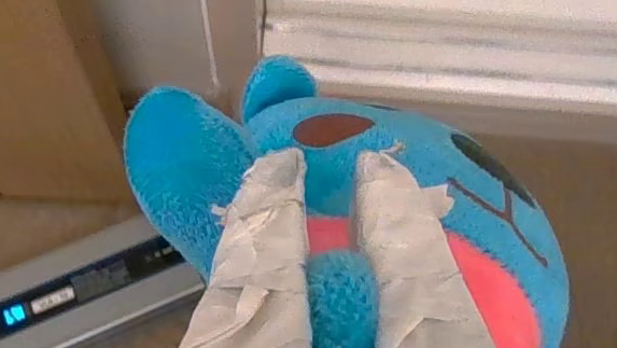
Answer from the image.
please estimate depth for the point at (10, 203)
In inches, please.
29.8

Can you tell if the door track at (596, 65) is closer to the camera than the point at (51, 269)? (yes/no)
No.

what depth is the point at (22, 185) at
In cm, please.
71.7

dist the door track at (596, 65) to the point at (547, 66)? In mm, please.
52

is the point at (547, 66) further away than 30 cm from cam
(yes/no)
Yes.

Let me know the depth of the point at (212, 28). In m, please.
0.679

